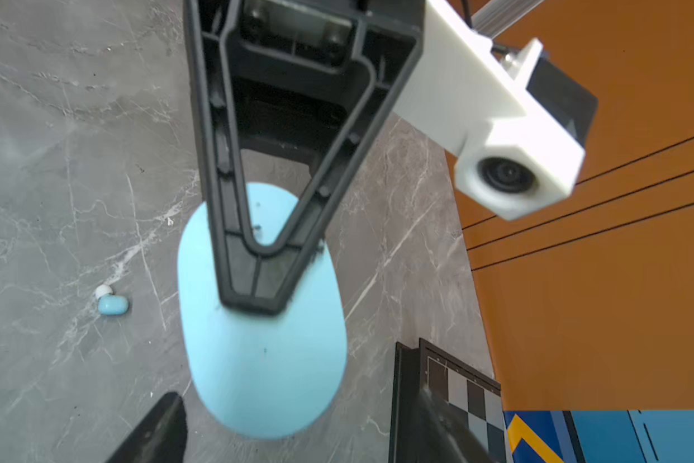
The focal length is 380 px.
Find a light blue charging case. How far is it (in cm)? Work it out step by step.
Pixel: (266, 362)
Edge pixels: (182, 327), (342, 308)
Size in the image = sqrt((342 - 182)**2 + (327 - 308)**2) = 161 px
Physical size ~ 3.9 cm
Depth = focal length * physical size / size in the image = 380 * 3.9 / 161 = 9.2 cm
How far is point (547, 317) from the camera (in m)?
0.550
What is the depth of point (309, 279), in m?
0.096
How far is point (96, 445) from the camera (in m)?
0.263
